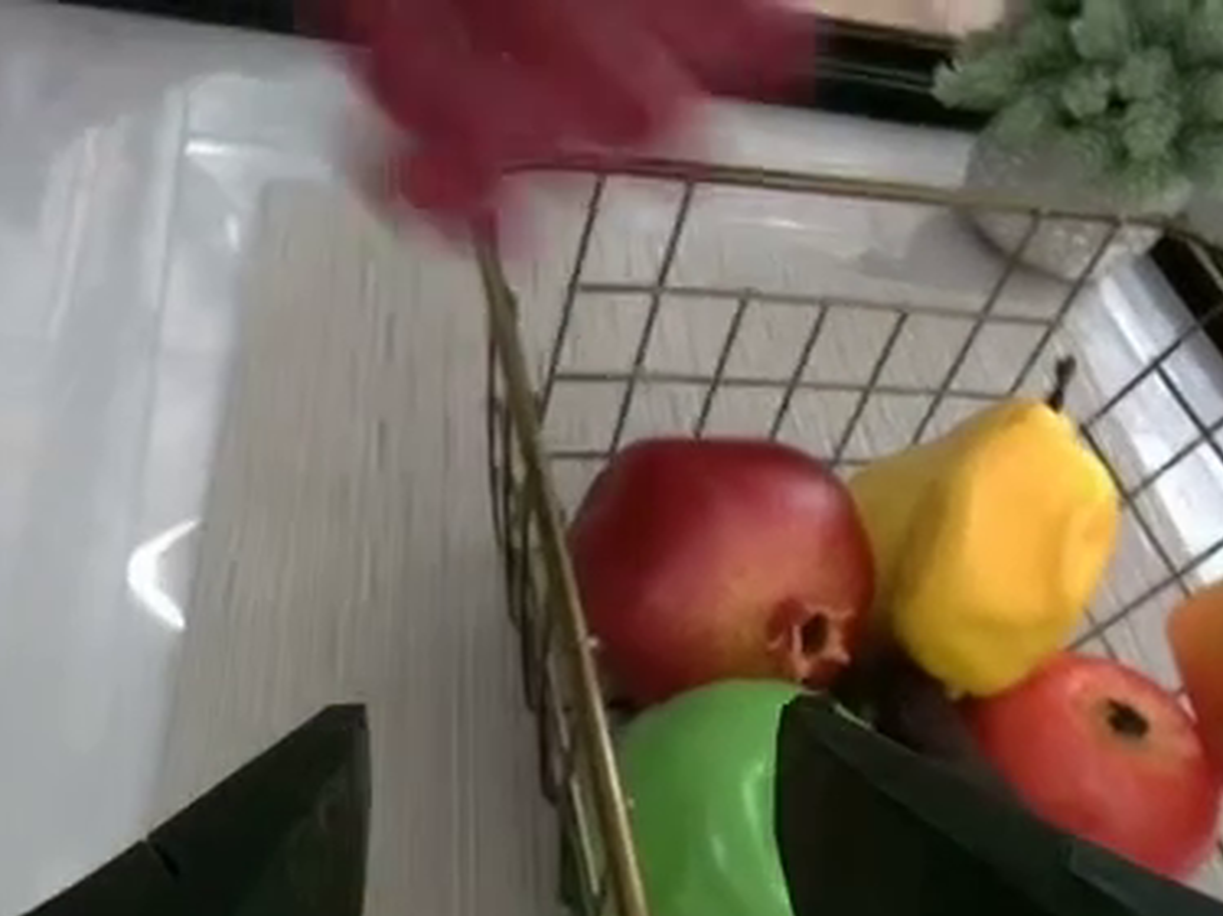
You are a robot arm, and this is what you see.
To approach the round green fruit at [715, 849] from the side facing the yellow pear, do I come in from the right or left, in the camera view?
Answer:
Right
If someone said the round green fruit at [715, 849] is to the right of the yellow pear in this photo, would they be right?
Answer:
No
